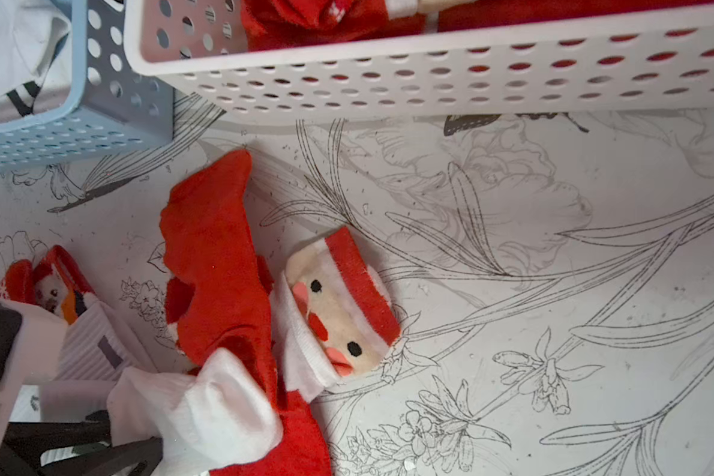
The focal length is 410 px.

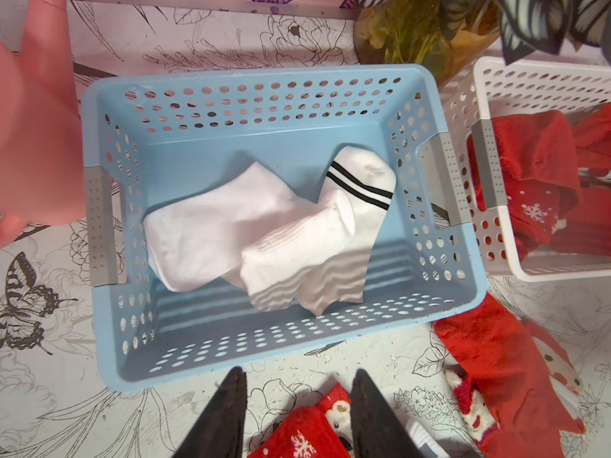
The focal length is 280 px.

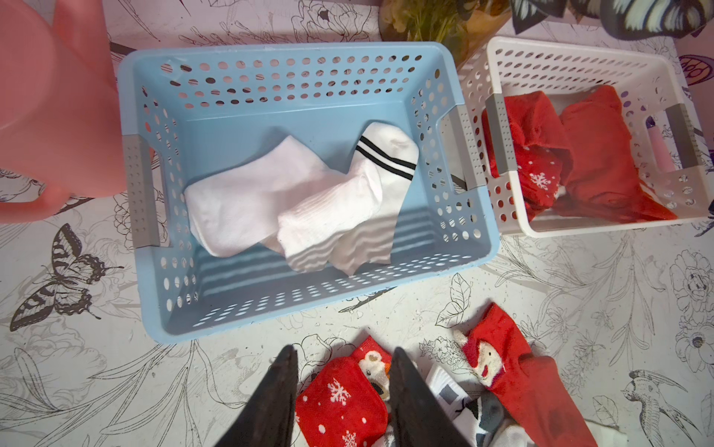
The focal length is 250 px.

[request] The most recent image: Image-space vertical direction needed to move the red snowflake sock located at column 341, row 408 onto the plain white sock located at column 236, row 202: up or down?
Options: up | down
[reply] up
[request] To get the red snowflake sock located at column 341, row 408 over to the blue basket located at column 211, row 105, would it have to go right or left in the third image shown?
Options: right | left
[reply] left
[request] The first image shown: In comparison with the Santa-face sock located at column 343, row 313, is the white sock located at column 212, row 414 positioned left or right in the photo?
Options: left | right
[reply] left
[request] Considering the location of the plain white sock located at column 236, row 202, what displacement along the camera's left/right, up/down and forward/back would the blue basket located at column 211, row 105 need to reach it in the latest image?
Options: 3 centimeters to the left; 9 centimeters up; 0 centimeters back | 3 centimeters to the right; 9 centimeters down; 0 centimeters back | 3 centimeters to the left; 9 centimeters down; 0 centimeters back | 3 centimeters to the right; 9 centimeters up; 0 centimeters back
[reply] 3 centimeters to the right; 9 centimeters down; 0 centimeters back
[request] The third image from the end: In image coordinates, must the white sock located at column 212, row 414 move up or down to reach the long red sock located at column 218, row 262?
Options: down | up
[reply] up
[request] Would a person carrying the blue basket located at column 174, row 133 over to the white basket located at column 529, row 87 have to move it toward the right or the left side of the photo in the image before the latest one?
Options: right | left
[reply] right
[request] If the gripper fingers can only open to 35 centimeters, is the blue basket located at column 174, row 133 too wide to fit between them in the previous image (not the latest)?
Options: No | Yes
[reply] No
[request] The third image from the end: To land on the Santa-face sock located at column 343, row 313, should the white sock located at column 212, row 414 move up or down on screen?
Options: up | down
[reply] up
